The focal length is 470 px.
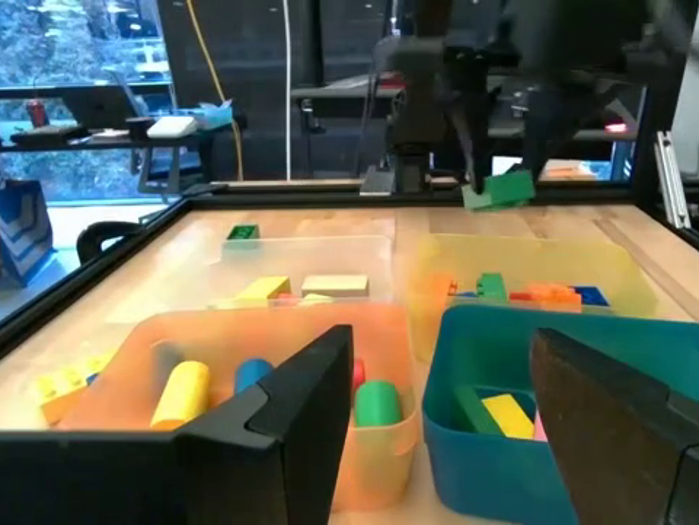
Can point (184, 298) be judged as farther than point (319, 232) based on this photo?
No

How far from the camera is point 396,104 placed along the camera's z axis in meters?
0.703

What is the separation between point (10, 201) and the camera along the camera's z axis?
2.582 m

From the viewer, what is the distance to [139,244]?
655 mm

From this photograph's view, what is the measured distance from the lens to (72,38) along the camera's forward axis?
3.095 metres

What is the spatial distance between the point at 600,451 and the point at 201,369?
1.031ft

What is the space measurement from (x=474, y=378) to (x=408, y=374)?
0.054 meters

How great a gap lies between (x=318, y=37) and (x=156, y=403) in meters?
1.007

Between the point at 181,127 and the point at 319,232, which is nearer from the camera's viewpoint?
the point at 319,232

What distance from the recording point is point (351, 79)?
3.983 feet

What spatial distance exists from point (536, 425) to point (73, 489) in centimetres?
29.9

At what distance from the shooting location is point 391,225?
680 mm

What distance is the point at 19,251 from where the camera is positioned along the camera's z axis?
2.614 metres

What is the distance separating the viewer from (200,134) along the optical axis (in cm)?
215.1

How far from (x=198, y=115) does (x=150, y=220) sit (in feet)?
5.493

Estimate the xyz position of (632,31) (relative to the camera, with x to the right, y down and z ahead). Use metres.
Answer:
(0.148, -0.121, 0.235)

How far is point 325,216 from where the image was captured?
736mm

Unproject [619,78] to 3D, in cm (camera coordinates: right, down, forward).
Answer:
(16.8, -11.5, 28.0)

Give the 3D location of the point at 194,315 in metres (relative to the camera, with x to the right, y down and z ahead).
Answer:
(-0.112, 0.039, 0.354)

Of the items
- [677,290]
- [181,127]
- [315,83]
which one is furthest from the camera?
[181,127]

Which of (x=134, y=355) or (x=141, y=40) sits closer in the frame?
(x=134, y=355)

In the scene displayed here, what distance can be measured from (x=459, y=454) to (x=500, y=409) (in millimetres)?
79

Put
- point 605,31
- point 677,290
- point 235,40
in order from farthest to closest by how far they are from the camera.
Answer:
point 235,40
point 677,290
point 605,31
